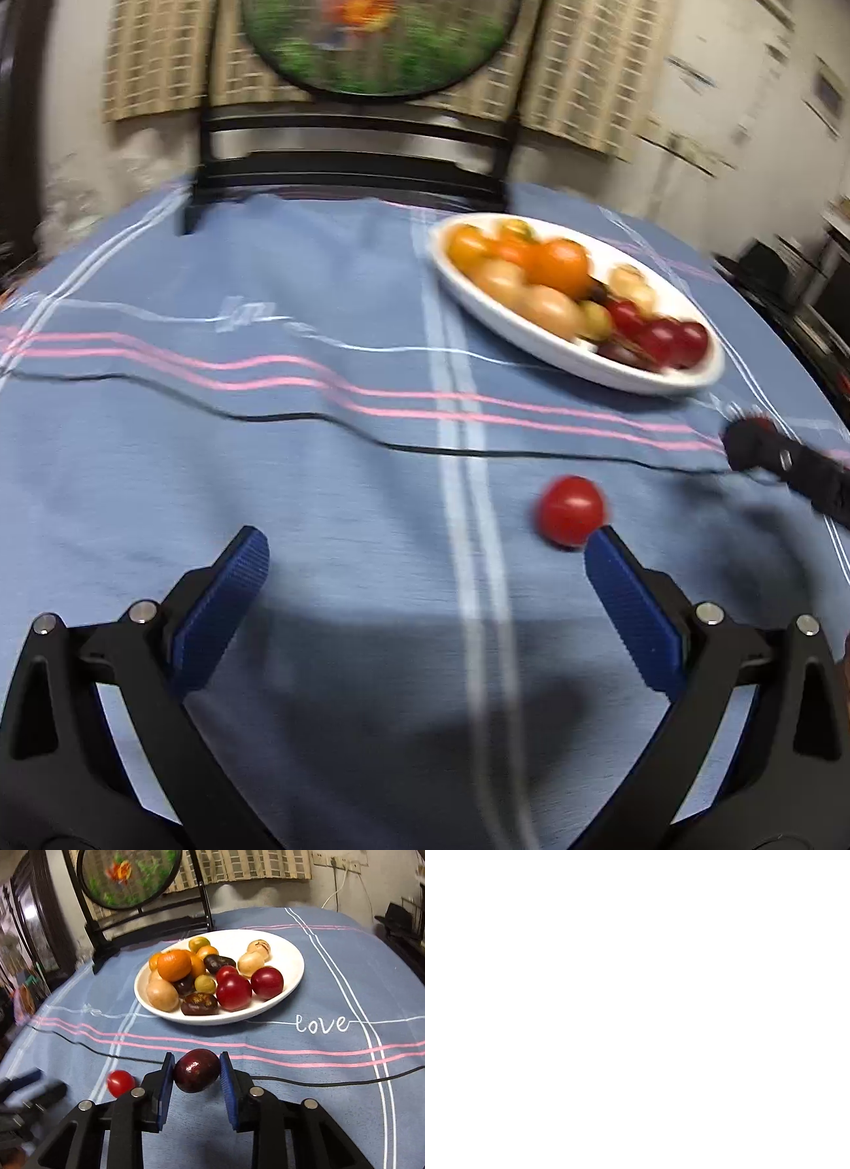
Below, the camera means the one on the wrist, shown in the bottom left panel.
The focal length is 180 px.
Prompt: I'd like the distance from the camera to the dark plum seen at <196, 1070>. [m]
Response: 0.103 m.

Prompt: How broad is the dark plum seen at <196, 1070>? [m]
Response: 0.031 m.

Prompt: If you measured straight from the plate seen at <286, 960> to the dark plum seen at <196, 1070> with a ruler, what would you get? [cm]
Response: 22.3 cm.

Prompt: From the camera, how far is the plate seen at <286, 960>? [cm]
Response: 24.3 cm.

